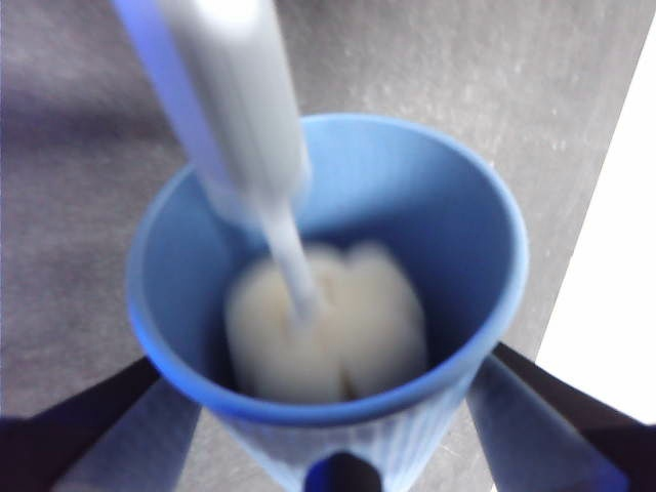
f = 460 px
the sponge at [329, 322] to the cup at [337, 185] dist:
38 millimetres
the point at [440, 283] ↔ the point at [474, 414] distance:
34 millimetres
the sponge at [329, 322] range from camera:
107 millimetres
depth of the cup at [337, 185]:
124 millimetres
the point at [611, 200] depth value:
630 millimetres
